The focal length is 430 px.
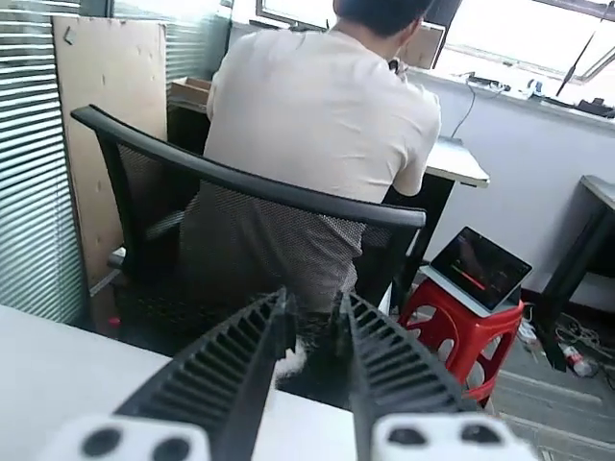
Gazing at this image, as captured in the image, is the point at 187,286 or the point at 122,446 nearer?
the point at 122,446

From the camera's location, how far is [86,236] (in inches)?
46.03

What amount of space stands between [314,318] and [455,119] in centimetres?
138.9

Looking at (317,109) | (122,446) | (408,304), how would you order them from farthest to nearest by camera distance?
(408,304), (317,109), (122,446)

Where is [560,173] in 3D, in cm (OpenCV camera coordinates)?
(104.3, -24.6, 185.9)

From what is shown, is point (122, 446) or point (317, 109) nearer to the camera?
point (122, 446)

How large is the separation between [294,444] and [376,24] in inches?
25.79

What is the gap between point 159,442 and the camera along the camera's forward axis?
2.83 inches

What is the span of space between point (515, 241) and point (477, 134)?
0.55 metres

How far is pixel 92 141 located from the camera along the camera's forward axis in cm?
109.8

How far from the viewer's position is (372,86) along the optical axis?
0.71m

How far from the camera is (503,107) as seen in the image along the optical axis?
1.78m

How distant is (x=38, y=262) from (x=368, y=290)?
86.0 cm

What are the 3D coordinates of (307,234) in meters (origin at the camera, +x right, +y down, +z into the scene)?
(-0.013, 0.006, 0.658)

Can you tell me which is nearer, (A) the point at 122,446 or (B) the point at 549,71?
(A) the point at 122,446

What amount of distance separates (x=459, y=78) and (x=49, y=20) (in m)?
1.46

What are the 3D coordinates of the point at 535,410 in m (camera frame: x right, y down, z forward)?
(0.787, 0.646, 1.561)

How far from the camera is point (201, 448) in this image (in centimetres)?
7.2

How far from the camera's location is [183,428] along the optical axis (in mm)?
75

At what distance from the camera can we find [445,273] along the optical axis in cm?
136.8

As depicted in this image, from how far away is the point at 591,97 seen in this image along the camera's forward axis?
1819 mm

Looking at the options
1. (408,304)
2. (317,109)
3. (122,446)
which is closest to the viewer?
(122,446)

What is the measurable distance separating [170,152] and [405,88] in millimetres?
410
